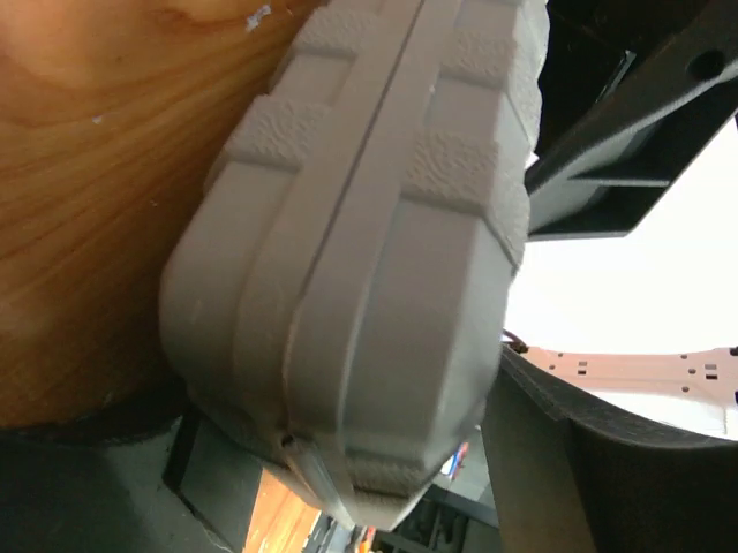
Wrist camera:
I want to know how far pixel [432, 218] is from the camera. Answer in a sentence.
Answer: Along the camera's viewing axis, pixel [432, 218] is 7.9 centimetres out.
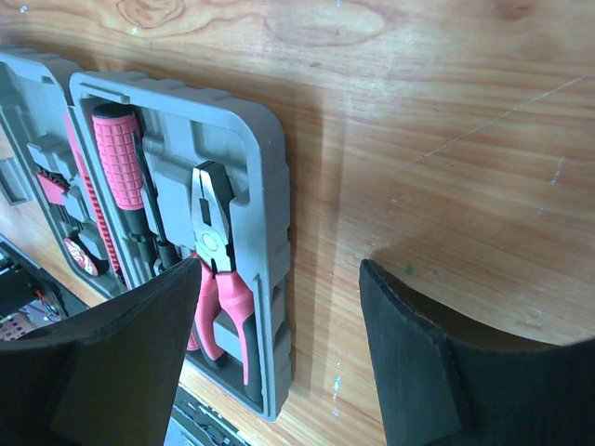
I want to know how far pixel [42, 268] is from the camera. Answer in a sentence.
Answer: Along the camera's viewing axis, pixel [42, 268] is 54.4 centimetres out.
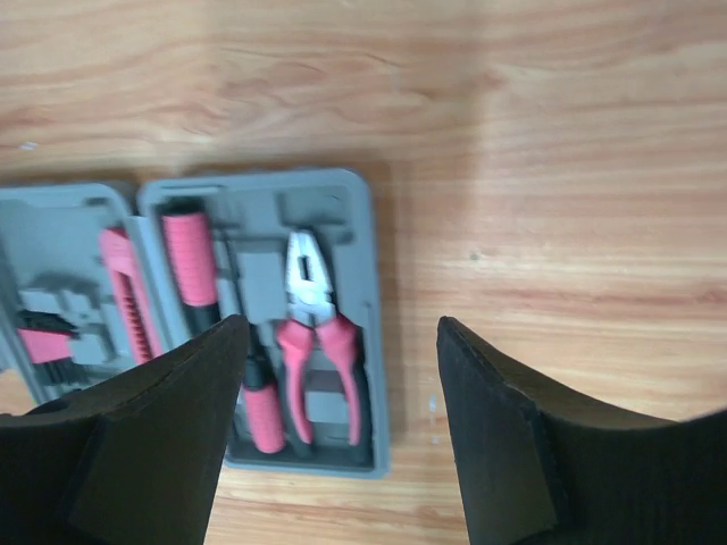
I want to know how far pixel [668, 402] is from the camera. Answer in a sentence.
Answer: Along the camera's viewing axis, pixel [668, 402] is 25.7 centimetres out.
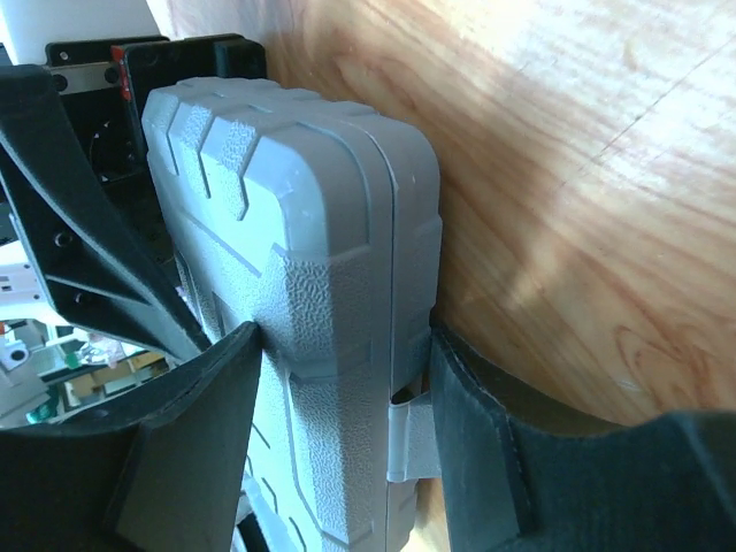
I want to know how far pixel [308, 37] is from the camera. Answer in a sentence.
Answer: Along the camera's viewing axis, pixel [308, 37] is 16.9 centimetres out.
